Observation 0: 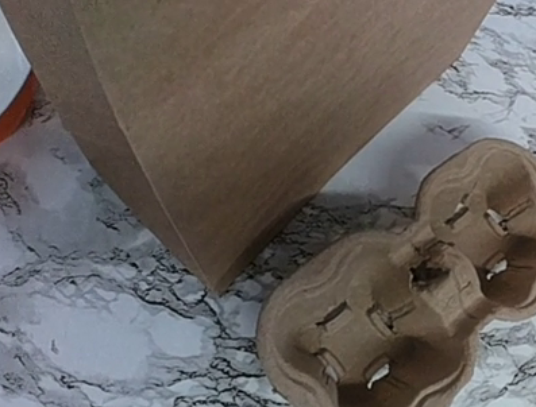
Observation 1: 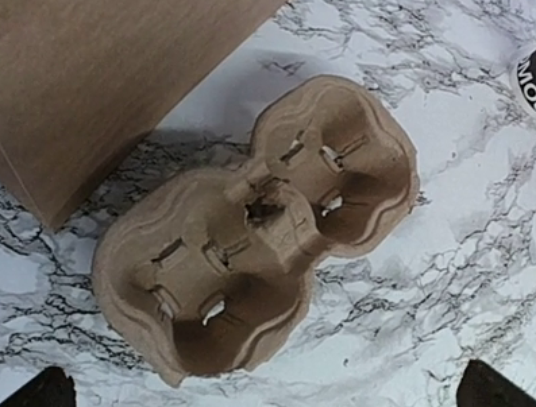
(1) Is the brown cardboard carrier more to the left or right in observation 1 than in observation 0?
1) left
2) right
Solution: 1) left
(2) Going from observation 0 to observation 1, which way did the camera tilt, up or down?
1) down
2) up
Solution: 1) down
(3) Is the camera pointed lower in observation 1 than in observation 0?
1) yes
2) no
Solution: 1) yes
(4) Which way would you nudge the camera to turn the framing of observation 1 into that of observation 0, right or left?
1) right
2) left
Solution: 2) left
